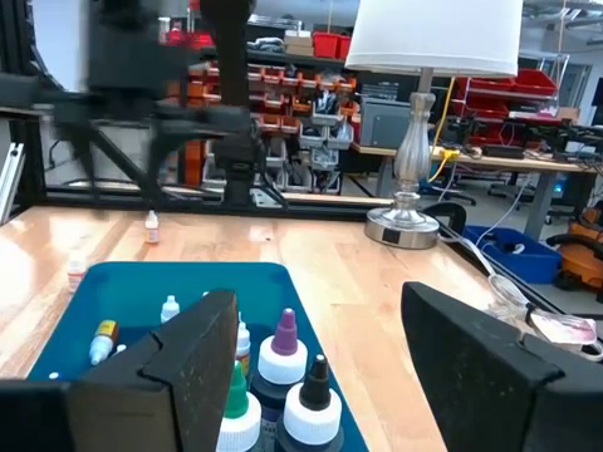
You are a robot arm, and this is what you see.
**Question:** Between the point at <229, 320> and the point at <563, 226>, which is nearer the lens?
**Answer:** The point at <229, 320>.

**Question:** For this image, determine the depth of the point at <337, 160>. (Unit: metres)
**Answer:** 2.31 m.

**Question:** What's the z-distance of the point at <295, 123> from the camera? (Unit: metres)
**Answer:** 2.27 m.

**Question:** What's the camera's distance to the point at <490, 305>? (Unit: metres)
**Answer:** 0.52 m.

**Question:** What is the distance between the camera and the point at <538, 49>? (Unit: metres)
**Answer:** 4.53 m.

